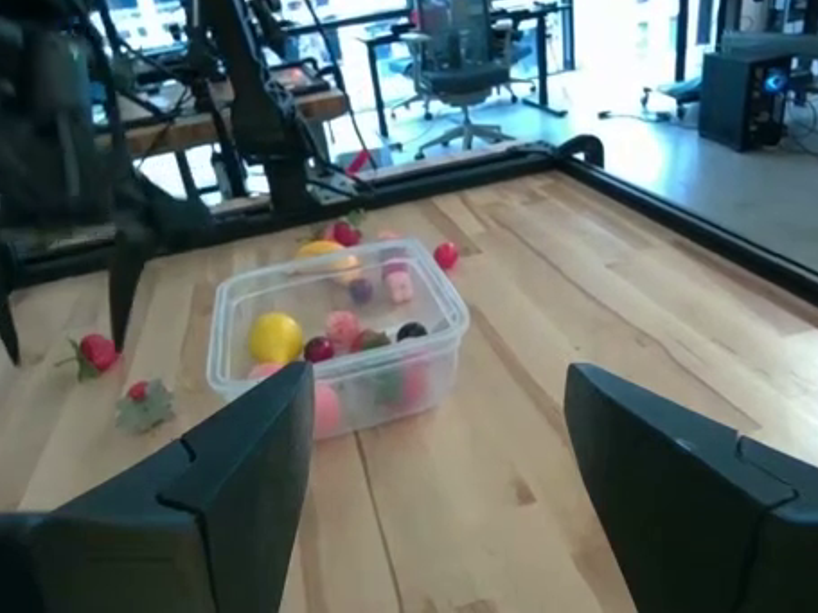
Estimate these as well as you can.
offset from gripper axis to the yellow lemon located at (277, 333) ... Left: 104 mm, then down: 129 mm.
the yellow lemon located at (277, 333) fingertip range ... 348 mm.
